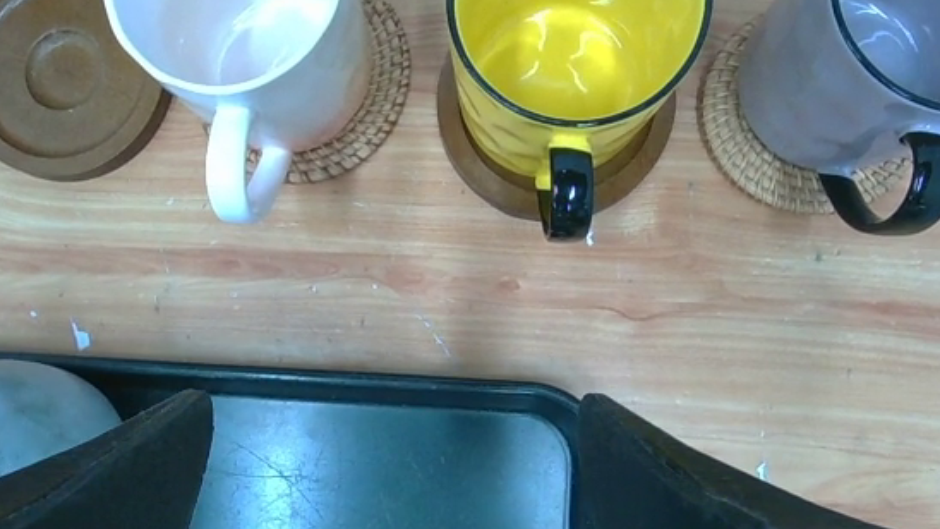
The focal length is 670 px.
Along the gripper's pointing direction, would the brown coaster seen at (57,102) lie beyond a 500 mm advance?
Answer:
no
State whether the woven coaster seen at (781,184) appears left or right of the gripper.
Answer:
right
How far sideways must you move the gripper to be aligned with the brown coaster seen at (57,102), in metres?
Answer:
left: 0.175 m
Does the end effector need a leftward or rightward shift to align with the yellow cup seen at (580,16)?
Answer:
right
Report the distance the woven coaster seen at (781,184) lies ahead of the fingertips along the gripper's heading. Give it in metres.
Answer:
approx. 0.162 m
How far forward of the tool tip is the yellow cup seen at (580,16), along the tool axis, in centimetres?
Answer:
approx. 20.9 cm
